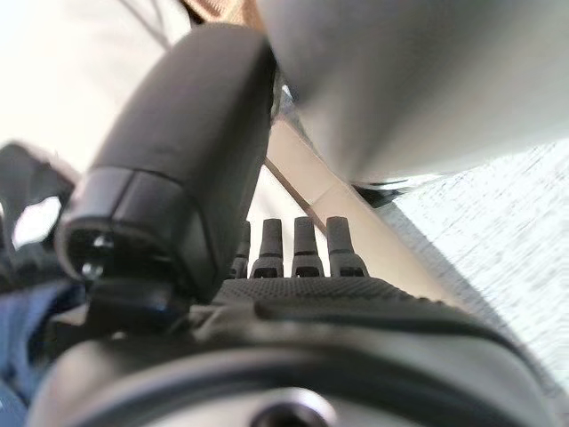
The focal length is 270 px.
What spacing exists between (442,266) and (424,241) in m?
0.059

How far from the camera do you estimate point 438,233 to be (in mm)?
534

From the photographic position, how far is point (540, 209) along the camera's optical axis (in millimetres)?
473

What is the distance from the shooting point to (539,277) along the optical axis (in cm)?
48.4

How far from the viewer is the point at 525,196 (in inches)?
18.82

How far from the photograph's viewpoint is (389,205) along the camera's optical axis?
560 mm

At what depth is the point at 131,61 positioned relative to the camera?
1.557ft

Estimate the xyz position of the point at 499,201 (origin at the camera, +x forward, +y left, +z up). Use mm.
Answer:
(494, -436, 19)

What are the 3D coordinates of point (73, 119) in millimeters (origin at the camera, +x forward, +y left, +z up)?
(414, 292, 142)

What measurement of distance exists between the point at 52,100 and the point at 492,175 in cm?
76.9

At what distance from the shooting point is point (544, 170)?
1.524ft

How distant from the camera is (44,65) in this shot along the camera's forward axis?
446mm

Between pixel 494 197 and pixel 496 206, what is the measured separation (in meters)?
0.019

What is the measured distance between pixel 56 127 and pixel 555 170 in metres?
0.829

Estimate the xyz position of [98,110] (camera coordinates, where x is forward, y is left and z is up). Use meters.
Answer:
(0.421, 0.258, 0.158)

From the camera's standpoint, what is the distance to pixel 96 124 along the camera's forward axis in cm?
41.1

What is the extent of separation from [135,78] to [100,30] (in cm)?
13.1

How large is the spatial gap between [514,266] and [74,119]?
80.1 centimetres
